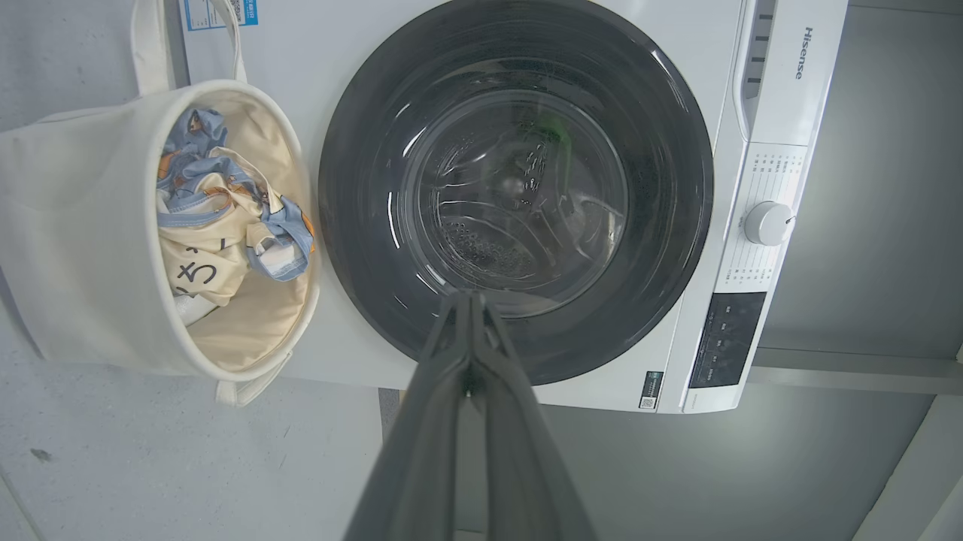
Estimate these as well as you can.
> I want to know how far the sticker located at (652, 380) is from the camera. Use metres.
About 0.534 metres.
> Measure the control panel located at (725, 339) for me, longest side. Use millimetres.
About 337 millimetres.
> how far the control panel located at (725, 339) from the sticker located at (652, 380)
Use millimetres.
About 115 millimetres.
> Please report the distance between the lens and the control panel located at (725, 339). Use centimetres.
About 50.0 centimetres.
